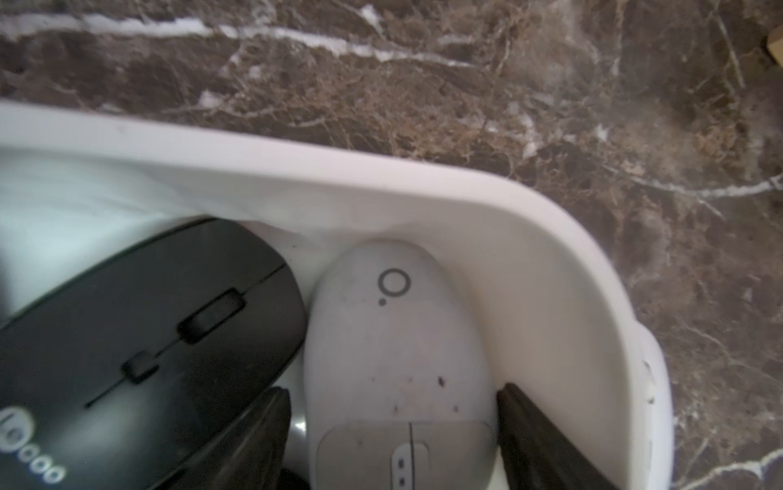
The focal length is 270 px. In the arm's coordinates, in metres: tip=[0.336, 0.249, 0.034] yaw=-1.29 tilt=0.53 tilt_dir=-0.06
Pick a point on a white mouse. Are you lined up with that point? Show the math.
White mouse: pixel (394, 339)
Going straight down, the gripper lands at: (390, 402)
Offset right in the image: about -0.002 m
Offset up in the image: about 0.025 m
Image right, in the arm's axes = (cos(yaw), sin(yaw)) = (cos(-1.29), sin(-1.29)) = (0.277, -0.961)
Image up, in the arm's axes = (-sin(yaw), cos(yaw)) = (0.961, 0.277)
Move = offset right * image right + offset up * image up = -0.002 * (0.277, -0.961) + 0.025 * (0.961, 0.277) = (0.023, 0.009) m
Target = tip + move = (0.336, 0.249) + (0.023, 0.009) = (0.359, 0.258) m
Length of the move = sqrt(0.023^2 + 0.009^2) = 0.025 m
Lined up (within 0.02 m)? 0.025 >= 0.02, so no
